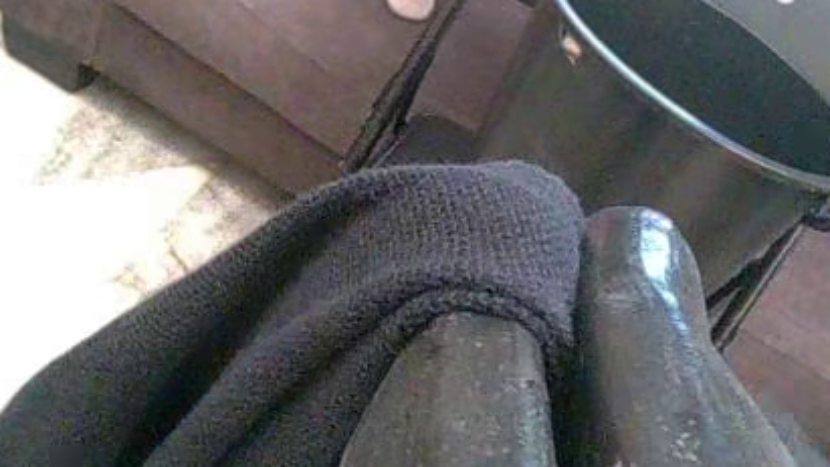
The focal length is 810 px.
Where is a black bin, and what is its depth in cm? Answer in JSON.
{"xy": [639, 91], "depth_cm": 54.5}
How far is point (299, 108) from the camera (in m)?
1.026
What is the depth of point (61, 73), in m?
1.151
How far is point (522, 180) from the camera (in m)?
0.086
